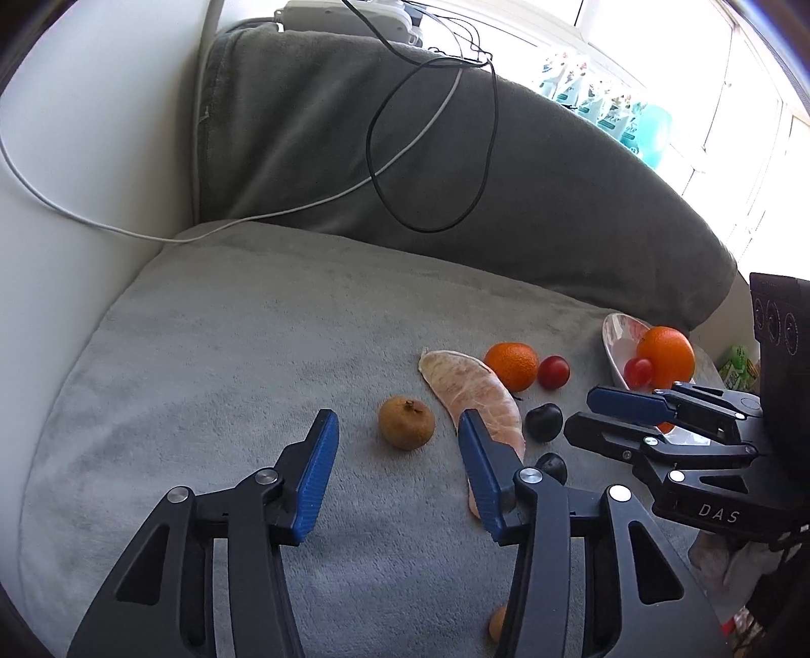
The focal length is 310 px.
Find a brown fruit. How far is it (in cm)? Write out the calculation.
Pixel: (406, 421)
Edges: (378, 423), (435, 423)
Span in the image = 435 - 378 = 57 px
Real span ≈ 2.8 cm
Depth = focal length * real span / span in the image = 310 * 2.8 / 57 = 15.2 cm
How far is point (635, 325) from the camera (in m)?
0.283
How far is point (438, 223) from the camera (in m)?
0.296
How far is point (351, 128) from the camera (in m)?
0.222
